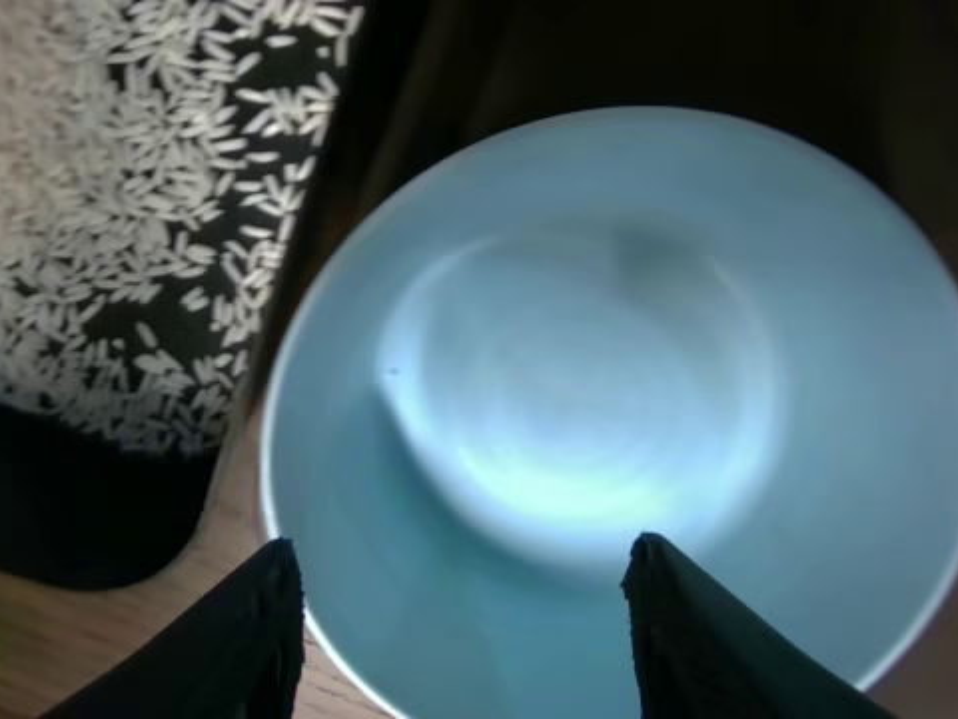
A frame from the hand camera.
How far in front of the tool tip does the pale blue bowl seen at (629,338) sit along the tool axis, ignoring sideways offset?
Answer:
6.5 centimeters.
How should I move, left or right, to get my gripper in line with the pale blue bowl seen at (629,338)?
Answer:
Right.
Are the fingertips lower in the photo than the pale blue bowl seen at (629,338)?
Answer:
Yes.
